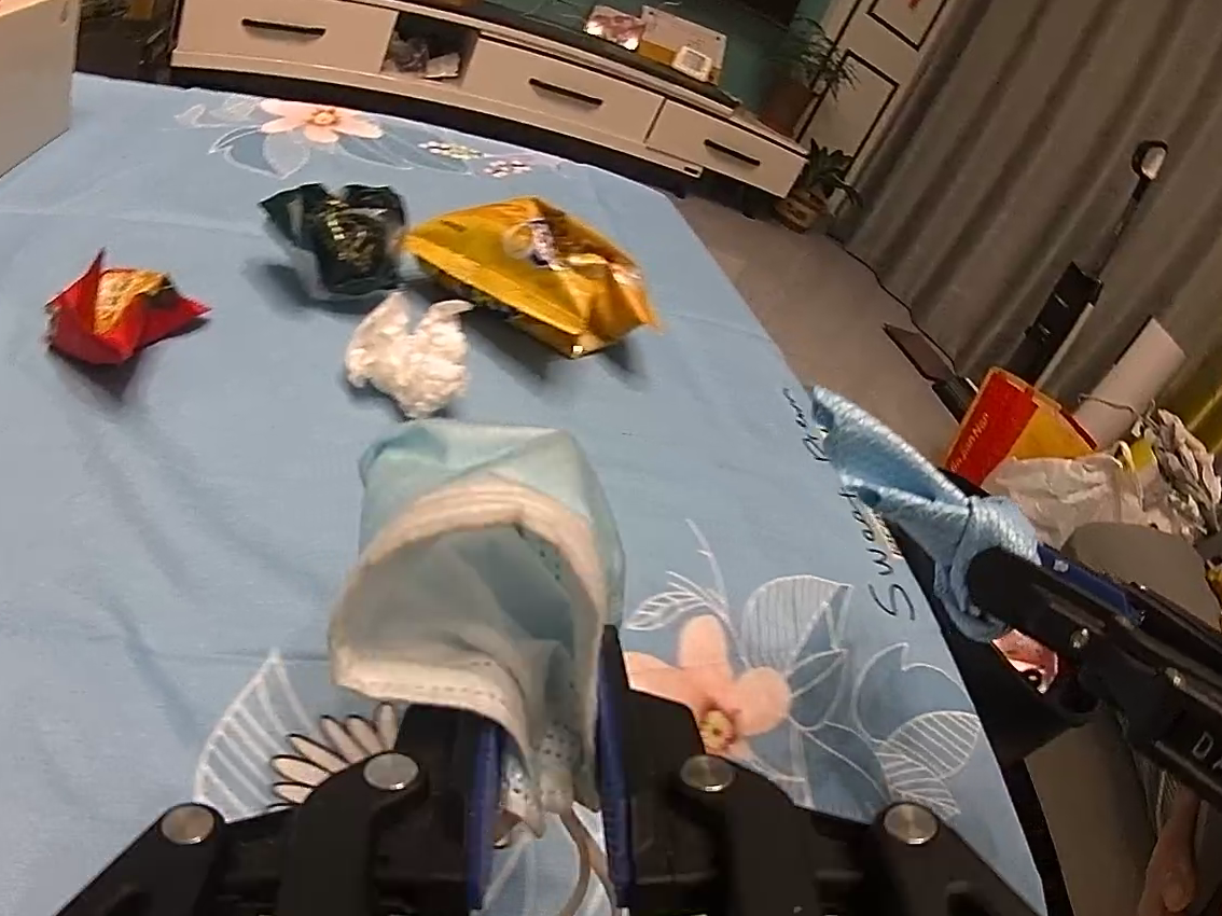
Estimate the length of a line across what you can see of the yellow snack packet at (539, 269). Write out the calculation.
Real size ≈ 12.5 cm
Endpoints: (442, 216), (641, 325)
Size in the image = √((641 − 442)² + (325 − 216)²) = 227 px
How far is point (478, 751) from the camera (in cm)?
8.0
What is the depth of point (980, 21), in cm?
178.3
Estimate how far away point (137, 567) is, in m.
0.194
